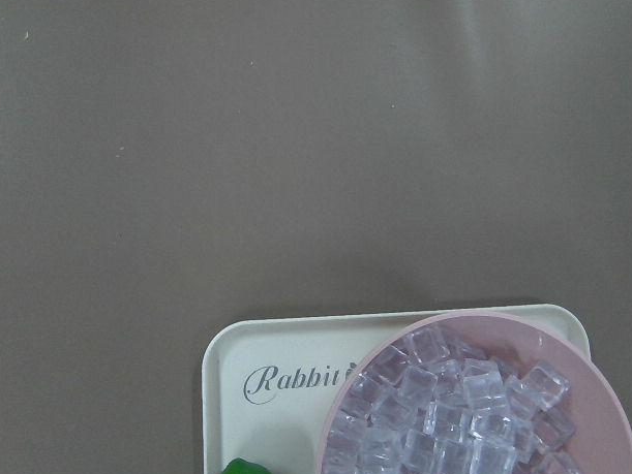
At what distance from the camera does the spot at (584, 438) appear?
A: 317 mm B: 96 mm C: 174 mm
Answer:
A
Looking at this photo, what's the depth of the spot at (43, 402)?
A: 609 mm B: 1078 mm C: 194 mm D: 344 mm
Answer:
D
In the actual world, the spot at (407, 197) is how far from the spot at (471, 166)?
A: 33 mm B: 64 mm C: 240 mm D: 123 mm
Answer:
B
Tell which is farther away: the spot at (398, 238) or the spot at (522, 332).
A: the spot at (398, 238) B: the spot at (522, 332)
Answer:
A
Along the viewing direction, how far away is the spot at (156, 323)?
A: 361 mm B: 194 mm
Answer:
A
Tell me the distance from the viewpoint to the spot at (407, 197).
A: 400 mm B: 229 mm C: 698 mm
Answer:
A
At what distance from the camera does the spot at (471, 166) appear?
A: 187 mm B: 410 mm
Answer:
B
